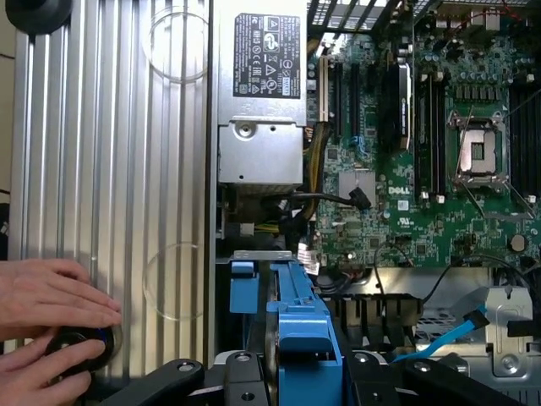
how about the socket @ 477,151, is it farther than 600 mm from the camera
No
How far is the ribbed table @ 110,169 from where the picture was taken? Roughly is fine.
That's 408 mm.
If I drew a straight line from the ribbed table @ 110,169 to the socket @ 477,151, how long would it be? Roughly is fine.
456 mm or so.
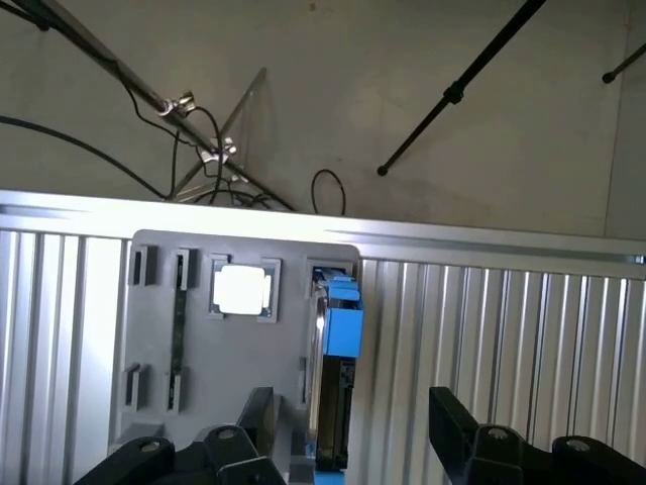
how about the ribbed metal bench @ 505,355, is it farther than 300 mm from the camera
Yes
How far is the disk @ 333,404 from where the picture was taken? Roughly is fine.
That's 222 mm.
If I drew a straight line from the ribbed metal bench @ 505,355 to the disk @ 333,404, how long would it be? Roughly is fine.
235 mm or so.
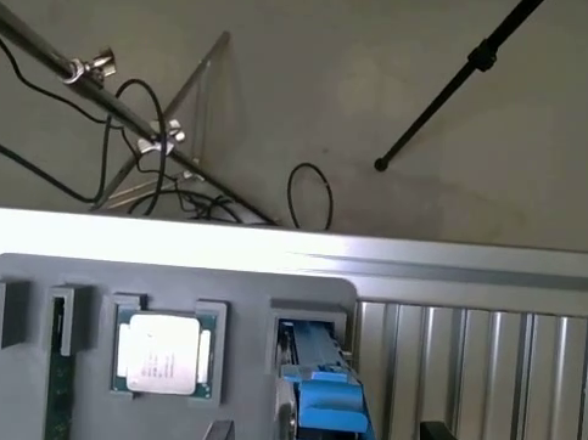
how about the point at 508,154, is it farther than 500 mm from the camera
Yes
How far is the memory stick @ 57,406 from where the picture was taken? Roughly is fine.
That's 249 mm.
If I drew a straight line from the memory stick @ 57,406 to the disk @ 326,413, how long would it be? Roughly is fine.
201 mm or so.
